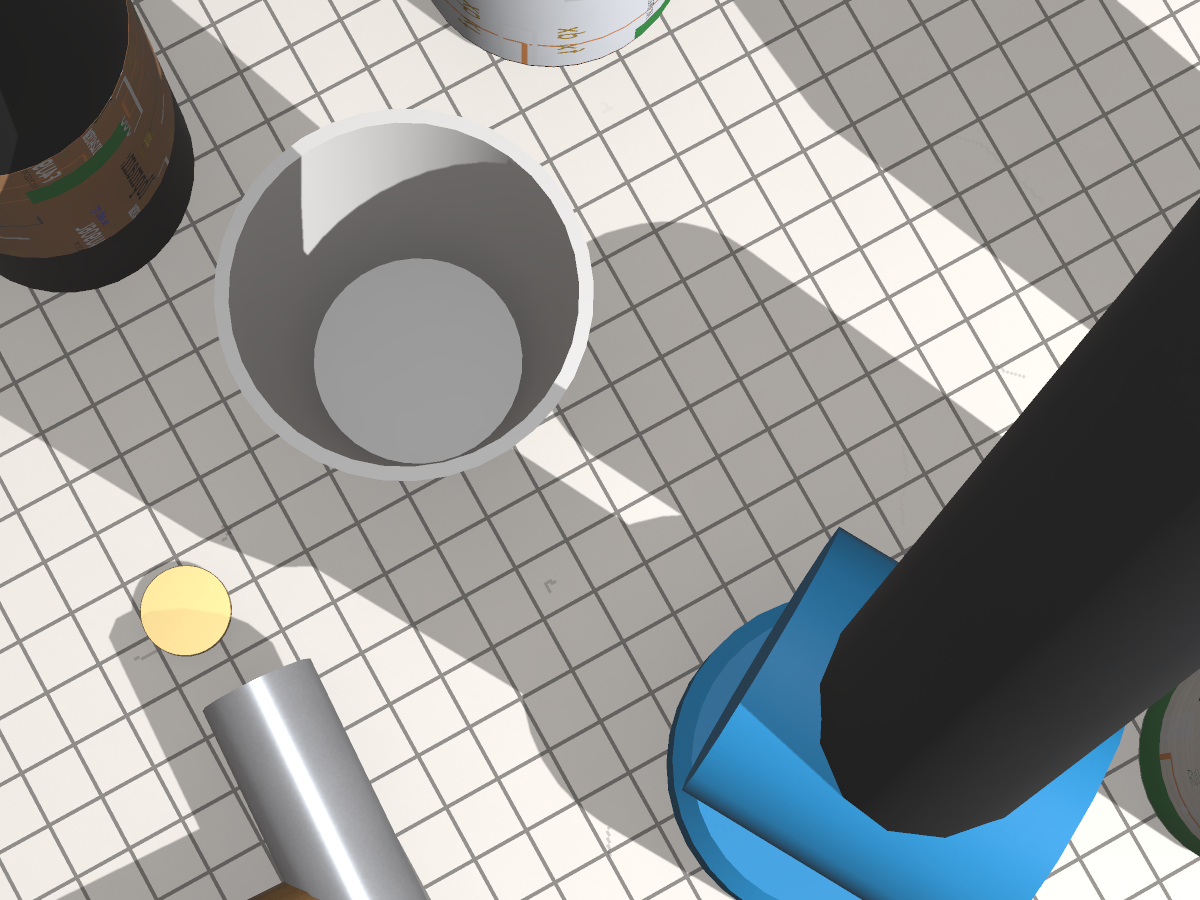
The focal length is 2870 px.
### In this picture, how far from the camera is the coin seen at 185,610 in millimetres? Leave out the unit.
663

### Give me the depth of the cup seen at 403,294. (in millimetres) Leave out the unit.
673

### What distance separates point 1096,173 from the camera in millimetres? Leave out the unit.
686

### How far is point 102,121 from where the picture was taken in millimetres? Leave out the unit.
568

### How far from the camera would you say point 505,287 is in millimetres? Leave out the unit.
664

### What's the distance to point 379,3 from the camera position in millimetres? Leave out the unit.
687

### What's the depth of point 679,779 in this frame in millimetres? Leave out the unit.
631

